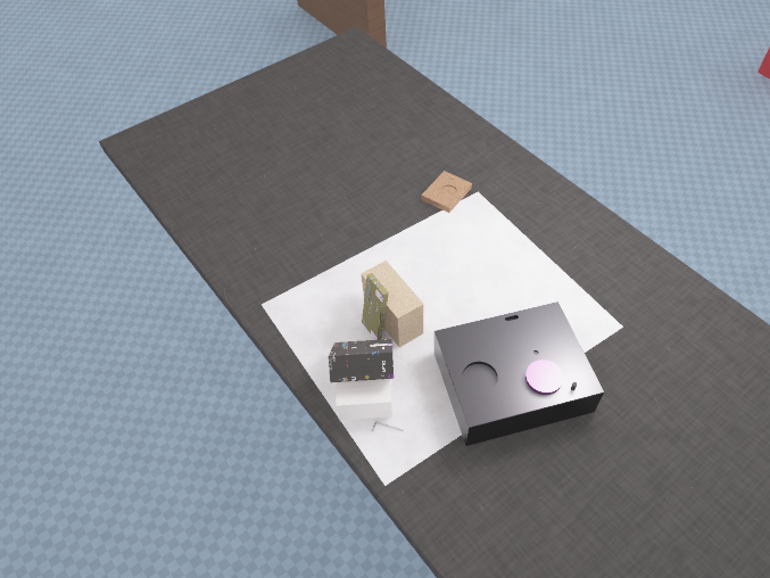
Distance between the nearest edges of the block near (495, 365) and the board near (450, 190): 26.3 centimetres
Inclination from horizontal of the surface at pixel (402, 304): 0 degrees
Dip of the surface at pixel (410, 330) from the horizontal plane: 90 degrees
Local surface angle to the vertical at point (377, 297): 11 degrees
